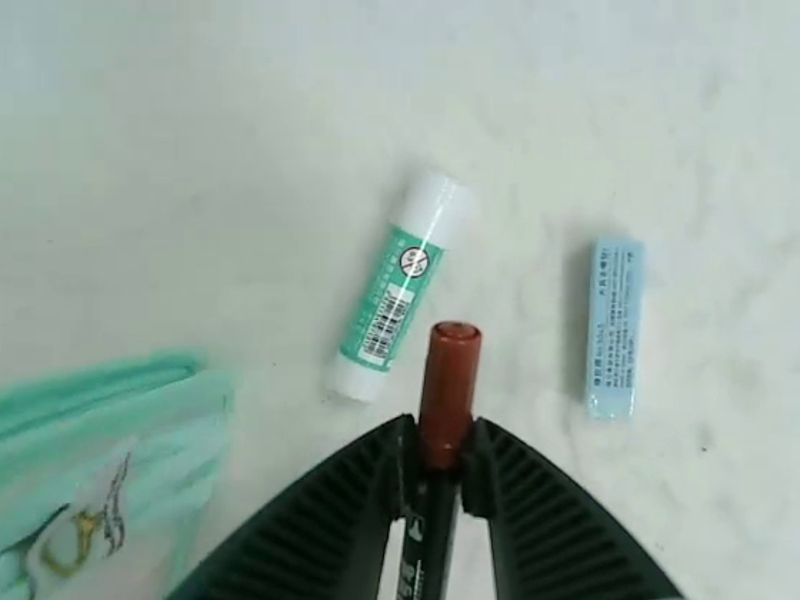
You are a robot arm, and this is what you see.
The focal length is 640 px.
**Question:** I'm about to grab the red-brown cap. How wide is it? No need to be exact. Use a full sentence.
**Answer:** The width across the red-brown cap works out to 11 mm.

**Question:** Tell me the width of the pale blue eraser in the real world. No need to be exact. Use a full sentence.
**Answer:** The breadth of the pale blue eraser is about 16 mm.

**Question:** Please tell me whether the green-and-white glue stick or the red-brown cap is farther from the camera. Use a full sentence.
**Answer:** Of the green-and-white glue stick and the red-brown cap, the camera is farther from the green-and-white glue stick.

**Question:** The pale blue eraser and the red-brown cap: which is the larger item? Use a full sentence.
**Answer:** Comparing the real dimensions of the pale blue eraser and the red-brown cap, the bigger is the pale blue eraser.

